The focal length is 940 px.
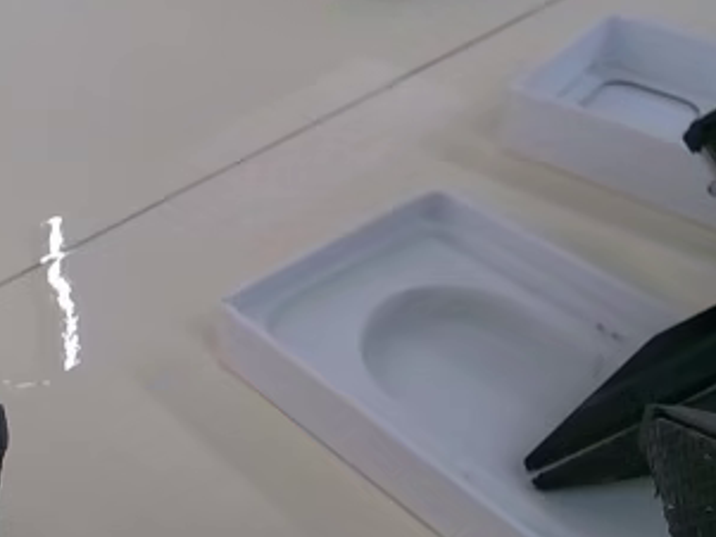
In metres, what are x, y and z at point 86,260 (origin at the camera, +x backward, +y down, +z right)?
(-0.292, -0.003, -0.086)

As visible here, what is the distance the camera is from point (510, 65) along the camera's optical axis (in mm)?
440

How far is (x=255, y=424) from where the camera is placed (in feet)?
0.792

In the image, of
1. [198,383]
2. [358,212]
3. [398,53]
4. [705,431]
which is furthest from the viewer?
[398,53]

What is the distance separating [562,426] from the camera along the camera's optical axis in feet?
0.761

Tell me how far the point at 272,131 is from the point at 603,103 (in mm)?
140

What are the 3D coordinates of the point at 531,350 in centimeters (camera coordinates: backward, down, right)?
(-27.6, 2.4, 4.9)

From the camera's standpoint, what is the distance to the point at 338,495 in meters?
0.225

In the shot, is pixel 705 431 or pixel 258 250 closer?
pixel 705 431

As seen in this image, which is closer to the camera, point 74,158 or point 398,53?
point 74,158

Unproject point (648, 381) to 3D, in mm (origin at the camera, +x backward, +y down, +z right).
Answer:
(-226, 27, 67)

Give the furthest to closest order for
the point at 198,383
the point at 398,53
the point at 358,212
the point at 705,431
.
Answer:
the point at 398,53, the point at 358,212, the point at 198,383, the point at 705,431

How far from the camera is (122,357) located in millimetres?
257

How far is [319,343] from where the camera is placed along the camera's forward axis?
0.879 feet

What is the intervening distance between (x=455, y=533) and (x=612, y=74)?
272mm

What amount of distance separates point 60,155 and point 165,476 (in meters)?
0.163

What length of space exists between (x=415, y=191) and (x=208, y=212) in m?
0.075

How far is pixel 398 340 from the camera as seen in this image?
0.895 ft

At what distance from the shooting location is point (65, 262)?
0.290 meters

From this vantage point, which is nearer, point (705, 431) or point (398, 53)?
point (705, 431)

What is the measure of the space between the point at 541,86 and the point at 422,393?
0.593 feet

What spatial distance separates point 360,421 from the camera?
22.6 centimetres

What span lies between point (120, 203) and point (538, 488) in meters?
0.171
